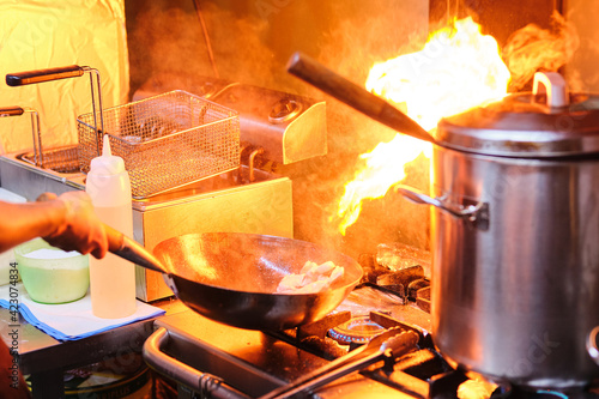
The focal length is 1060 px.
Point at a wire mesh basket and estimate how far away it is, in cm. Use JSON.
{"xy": [165, 140], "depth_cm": 183.0}
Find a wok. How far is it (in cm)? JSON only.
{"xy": [241, 276], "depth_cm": 156.6}
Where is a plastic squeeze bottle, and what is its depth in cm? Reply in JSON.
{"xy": [119, 218], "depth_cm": 163.2}
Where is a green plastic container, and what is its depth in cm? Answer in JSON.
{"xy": [52, 272], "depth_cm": 169.8}
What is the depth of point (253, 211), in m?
1.882
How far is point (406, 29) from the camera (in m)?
1.962
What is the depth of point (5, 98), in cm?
221.8
